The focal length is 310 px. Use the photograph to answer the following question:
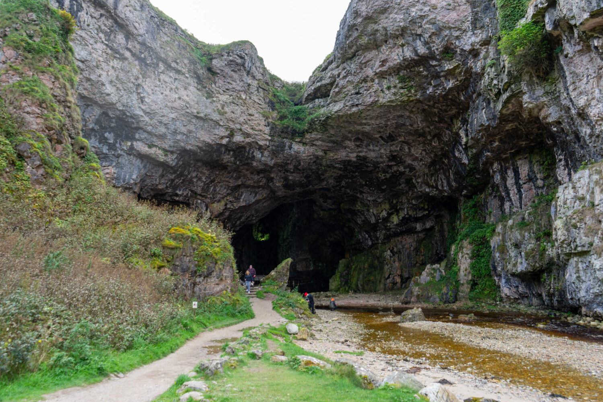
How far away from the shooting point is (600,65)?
13141mm

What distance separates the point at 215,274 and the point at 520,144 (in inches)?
785

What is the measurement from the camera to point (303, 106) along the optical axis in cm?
2778

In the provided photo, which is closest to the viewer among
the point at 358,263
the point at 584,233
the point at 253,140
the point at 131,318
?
the point at 131,318

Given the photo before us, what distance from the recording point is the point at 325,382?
5469 mm

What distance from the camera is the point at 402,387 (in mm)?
5618

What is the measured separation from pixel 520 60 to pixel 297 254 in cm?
3227

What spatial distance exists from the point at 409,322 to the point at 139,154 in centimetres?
2185

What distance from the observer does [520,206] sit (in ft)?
66.9

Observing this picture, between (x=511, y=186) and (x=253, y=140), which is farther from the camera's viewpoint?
(x=253, y=140)

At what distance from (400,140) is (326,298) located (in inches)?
696

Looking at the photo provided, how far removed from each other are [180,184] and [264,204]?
951 centimetres

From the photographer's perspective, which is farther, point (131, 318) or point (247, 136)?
point (247, 136)

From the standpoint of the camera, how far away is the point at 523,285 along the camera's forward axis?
1828 centimetres

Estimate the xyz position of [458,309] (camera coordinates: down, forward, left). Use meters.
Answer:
(6.88, 19.82, -9.94)

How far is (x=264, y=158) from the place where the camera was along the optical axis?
91.8 ft

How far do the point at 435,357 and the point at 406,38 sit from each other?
63.6 feet

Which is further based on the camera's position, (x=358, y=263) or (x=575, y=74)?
(x=358, y=263)

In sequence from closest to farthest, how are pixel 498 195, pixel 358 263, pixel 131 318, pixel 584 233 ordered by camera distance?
pixel 131 318 → pixel 584 233 → pixel 498 195 → pixel 358 263

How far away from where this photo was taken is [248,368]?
620 centimetres

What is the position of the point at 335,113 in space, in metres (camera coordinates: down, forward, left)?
(-6.85, 24.47, -2.68)

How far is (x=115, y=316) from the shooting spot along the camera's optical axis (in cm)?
684

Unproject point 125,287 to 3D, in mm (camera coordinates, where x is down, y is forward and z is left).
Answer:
(2206, 8006, 4509)
